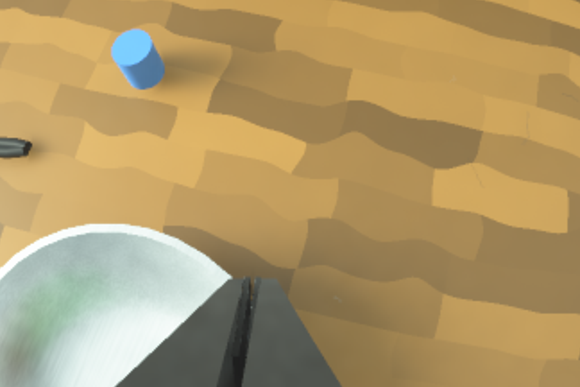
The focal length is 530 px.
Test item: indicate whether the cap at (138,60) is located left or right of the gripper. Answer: Left.
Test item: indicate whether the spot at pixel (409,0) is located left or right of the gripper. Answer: Right.
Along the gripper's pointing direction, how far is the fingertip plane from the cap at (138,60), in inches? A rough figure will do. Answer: The cap at (138,60): 5 in.
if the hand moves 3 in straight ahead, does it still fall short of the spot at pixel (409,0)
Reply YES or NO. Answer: YES.
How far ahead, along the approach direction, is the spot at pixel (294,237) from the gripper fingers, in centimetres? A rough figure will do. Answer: About 9 cm along the axis.
